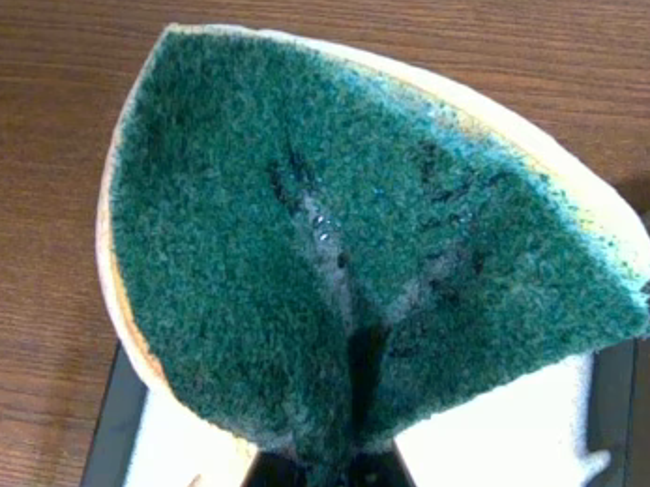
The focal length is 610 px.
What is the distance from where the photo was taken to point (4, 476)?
0.268m

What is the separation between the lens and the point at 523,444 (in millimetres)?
241

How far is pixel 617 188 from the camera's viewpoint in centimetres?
27.6

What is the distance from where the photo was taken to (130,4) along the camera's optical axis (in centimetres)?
32.9

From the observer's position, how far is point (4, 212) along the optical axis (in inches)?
11.91

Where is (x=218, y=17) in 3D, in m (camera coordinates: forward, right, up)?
(0.321, -0.057, 0.120)

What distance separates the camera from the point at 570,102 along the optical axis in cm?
29.0

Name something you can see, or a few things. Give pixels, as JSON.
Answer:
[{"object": "folded green scouring sponge", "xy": [353, 246]}]

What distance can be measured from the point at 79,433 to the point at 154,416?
4.0 cm

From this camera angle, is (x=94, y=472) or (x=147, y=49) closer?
(x=94, y=472)

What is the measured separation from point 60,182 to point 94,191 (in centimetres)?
1.9

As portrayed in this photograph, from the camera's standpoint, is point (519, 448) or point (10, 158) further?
point (10, 158)

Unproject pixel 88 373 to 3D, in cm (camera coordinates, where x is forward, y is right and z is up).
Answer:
(27.6, -10.6, -5.8)

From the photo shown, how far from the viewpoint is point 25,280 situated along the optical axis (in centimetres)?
29.1

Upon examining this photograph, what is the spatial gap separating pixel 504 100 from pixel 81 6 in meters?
0.233

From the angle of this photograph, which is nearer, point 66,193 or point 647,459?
point 647,459

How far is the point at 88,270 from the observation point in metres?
0.290
